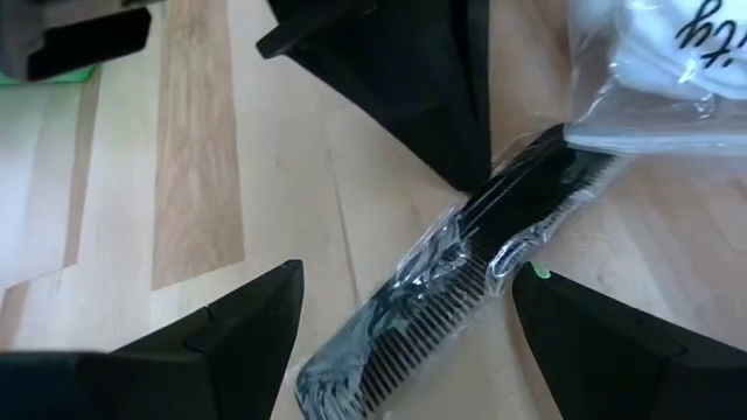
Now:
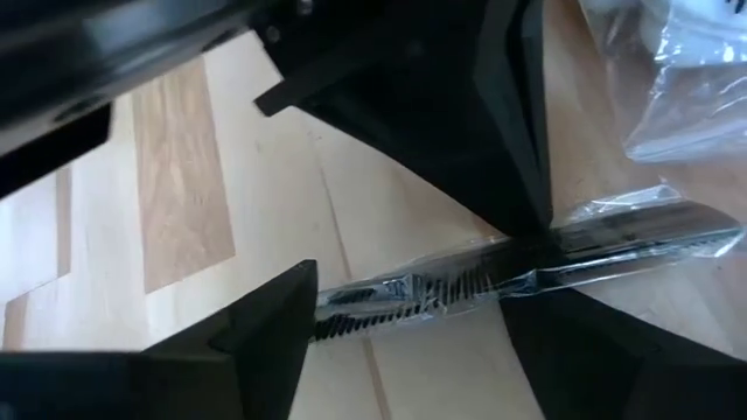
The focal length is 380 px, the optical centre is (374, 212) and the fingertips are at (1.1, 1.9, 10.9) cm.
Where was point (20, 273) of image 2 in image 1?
[23, 260]
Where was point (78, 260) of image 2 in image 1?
[86, 253]
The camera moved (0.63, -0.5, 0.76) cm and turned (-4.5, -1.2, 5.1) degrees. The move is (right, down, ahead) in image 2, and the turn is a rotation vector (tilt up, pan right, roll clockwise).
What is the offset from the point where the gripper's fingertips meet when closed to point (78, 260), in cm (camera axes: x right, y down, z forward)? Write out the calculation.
Same point in image 1: (86, 253)
Lens distortion: small
With the camera's turn undone = (86, 253) rotated by (4.5, 1.2, -5.1) degrees = (104, 247)
Parallax in x = 104 − 78 = 26 px
Pixels from centre = 104 − 374 = -270 px
Depth = (focal length × move right − pixels from centre × move ahead) / parallax = (380 × 0.63 − (-270) × 0.76) / 26 = (239.4 − (-205.2)) / 26 = 444.6 / 26 = 17.1 cm
Right of the camera ≈ -13.5 cm
Down from the camera ≈ 2.2 cm
From the fingertips = (right, down, depth) − fingertips = (-13.5, 2.2, 17.1) − (1.1, 1.9, 10.9) = (-14.6, 0.3, 6.2) cm
Would the fingertips close on that exact spot? no
